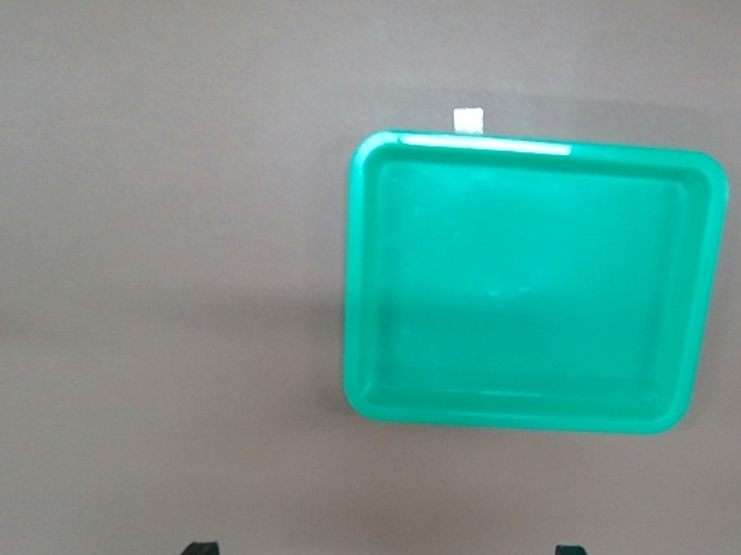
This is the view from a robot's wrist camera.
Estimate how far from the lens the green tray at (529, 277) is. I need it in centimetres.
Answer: 53.9 centimetres
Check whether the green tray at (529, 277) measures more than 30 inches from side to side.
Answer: no
